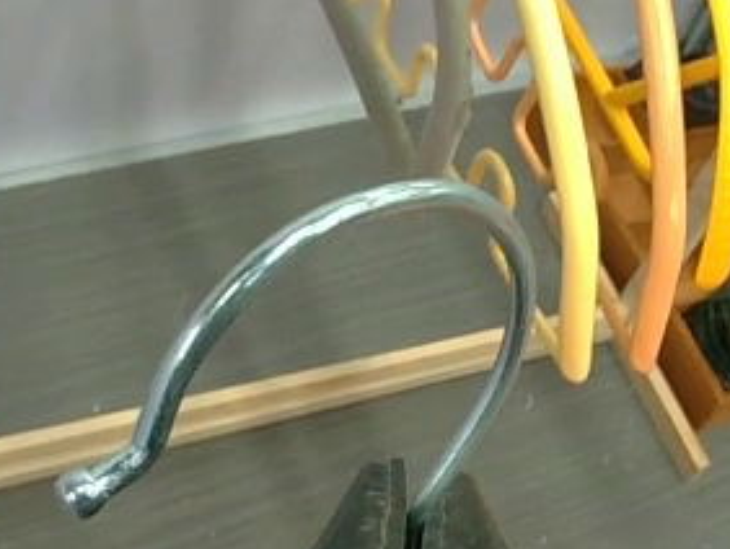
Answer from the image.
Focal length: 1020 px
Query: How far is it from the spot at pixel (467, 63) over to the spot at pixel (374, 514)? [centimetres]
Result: Roughly 15.5 centimetres.
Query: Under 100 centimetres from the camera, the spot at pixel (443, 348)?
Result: Yes.
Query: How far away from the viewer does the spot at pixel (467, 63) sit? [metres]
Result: Roughly 0.250 metres.
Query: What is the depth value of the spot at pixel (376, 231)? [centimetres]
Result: Roughly 84.7 centimetres.
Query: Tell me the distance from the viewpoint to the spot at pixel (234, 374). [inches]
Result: Roughly 29.4 inches.
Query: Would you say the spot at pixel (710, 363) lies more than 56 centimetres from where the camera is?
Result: Yes.
